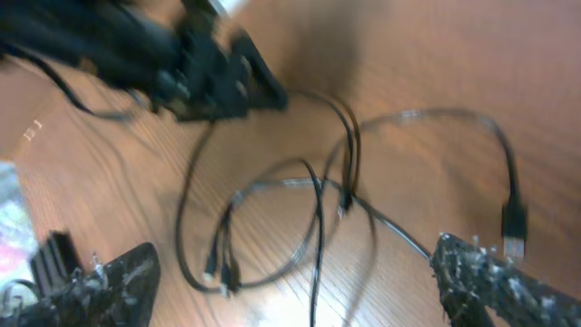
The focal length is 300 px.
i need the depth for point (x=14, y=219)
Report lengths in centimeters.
75.9 centimeters.
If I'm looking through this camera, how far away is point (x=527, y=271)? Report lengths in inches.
8.5 inches.
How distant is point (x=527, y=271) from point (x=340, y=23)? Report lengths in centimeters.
33.1 centimeters.
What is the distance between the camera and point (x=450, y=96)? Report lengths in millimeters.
288 millimeters.
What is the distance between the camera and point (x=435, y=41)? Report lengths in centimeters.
31.7 centimeters.
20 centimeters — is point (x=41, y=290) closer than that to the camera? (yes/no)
No.
